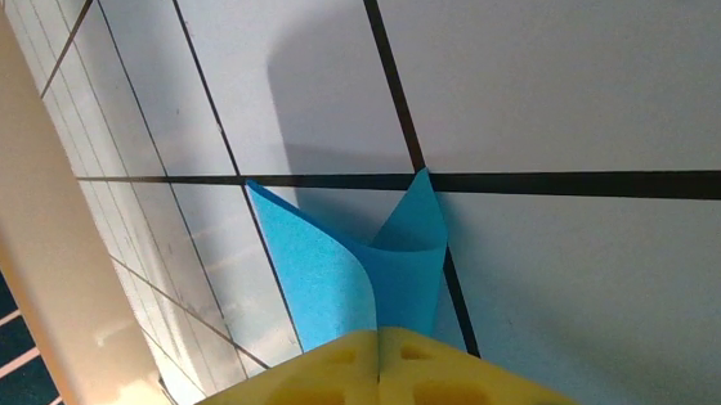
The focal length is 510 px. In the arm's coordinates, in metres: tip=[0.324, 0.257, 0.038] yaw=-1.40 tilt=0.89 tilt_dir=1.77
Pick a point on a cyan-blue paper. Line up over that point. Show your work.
Cyan-blue paper: at (346, 286)
Going straight down, the gripper lands at: (471, 294)
Offset right in the image ≈ -0.016 m
Offset up in the image ≈ 0.003 m
Image right, in the arm's axes = (cos(yaw), sin(yaw)) = (cos(-1.40), sin(-1.40)) = (0.170, -0.985)
Image up, in the arm's axes = (-sin(yaw), cos(yaw)) = (0.985, 0.170)
Move = offset right × image right + offset up × image up = -0.016 × (0.170, -0.985) + 0.003 × (0.985, 0.170) = (0.000, 0.016) m
New position = tip + move = (0.324, 0.257) + (0.000, 0.016) = (0.324, 0.273) m
Length of the move = √(0.000² + 0.016²) = 0.016 m
Lined up already (within 0.02 m)? 0.016 < 0.02, so yes
